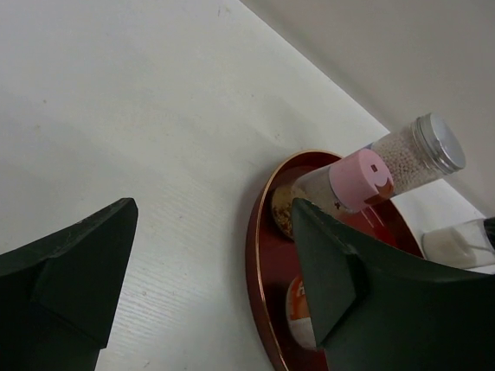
Estimate the distance between the camera and the pink cap at <361, 180>.
Answer: ~275 mm
Estimate the pink cap at <361, 180>'s real width, not how big it looks in the image.
Answer: ~54 mm
Of the two, the white bottle at <470, 245> and the red tray at <273, 260>, which is closest to the camera?
Answer: The red tray
